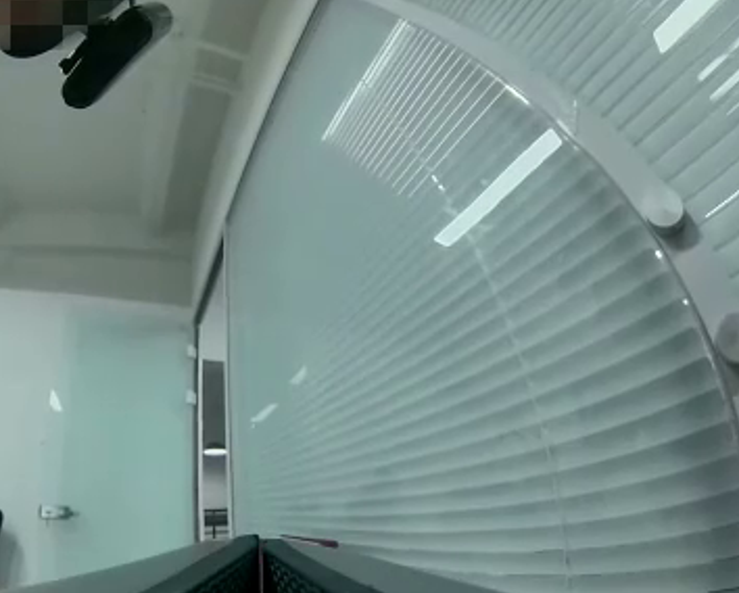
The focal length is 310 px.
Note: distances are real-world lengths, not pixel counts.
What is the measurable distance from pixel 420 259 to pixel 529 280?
0.15m

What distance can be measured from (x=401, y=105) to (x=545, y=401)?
47.6 cm

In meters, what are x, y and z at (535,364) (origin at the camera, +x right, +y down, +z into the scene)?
(0.154, 0.055, 0.289)

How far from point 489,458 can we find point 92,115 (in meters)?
2.74

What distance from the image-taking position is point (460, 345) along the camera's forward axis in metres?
0.36

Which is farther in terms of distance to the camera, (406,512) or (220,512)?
(220,512)

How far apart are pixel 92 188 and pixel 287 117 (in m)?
2.15

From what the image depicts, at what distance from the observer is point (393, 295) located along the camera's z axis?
46.4 centimetres

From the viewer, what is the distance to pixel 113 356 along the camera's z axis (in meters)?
1.48

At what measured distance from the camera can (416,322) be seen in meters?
0.42

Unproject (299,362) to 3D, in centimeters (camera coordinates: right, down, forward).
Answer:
(-14.2, 13.5, 64.2)

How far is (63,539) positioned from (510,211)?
2070 mm

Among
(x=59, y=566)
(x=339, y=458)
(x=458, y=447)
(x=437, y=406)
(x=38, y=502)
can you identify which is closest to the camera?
(x=458, y=447)

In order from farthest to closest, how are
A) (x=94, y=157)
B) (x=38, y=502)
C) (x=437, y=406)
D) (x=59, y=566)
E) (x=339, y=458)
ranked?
(x=94, y=157), (x=38, y=502), (x=59, y=566), (x=339, y=458), (x=437, y=406)

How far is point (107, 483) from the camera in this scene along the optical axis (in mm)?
1058

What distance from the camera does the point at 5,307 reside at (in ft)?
3.93

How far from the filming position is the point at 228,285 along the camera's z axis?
1218mm

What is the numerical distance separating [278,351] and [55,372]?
5.481ft

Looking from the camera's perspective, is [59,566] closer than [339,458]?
No

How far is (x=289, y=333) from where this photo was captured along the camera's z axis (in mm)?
707

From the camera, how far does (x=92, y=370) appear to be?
1353 mm

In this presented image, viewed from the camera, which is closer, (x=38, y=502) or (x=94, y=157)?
(x=38, y=502)

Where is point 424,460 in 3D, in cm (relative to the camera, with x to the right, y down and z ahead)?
(7.4, 18.7, 35.0)
